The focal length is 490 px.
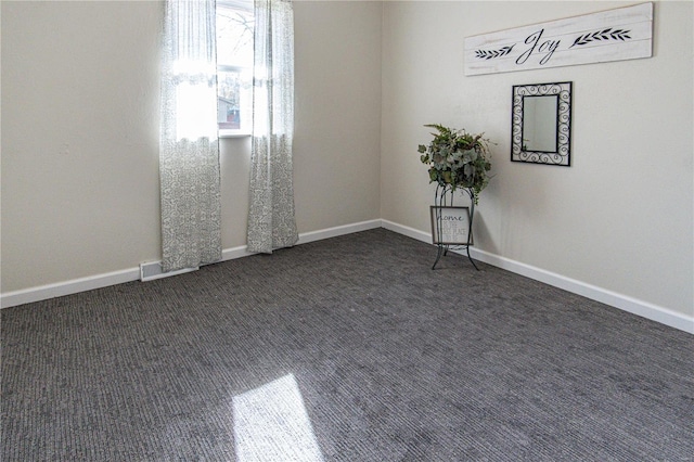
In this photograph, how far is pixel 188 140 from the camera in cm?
378

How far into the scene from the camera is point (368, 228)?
528cm

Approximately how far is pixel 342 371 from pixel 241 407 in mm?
542

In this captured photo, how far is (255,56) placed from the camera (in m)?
4.07

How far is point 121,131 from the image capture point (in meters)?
3.54

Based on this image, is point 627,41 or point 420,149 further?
point 420,149

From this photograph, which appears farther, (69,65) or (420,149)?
(420,149)

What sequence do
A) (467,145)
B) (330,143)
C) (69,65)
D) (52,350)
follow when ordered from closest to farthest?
(52,350)
(69,65)
(467,145)
(330,143)

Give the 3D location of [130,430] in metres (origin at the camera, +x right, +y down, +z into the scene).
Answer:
(-0.88, 0.81, 2.00)

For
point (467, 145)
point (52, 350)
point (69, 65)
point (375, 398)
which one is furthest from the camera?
point (467, 145)

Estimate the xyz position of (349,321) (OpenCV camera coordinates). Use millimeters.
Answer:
(17, 561, 3043)

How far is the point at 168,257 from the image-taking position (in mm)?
3801

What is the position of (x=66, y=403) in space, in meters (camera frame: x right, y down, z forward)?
(-1.24, 0.76, 2.17)

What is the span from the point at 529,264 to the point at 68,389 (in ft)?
10.3

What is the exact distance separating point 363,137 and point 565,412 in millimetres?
3512

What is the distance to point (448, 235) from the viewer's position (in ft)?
13.3

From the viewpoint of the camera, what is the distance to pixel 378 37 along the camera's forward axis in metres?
5.02

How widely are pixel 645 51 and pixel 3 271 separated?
13.9 ft

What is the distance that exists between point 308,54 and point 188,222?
6.22 ft

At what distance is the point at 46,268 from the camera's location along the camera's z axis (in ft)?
11.0

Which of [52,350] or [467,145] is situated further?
[467,145]

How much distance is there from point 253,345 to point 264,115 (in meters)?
2.19

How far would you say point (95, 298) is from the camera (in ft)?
11.1
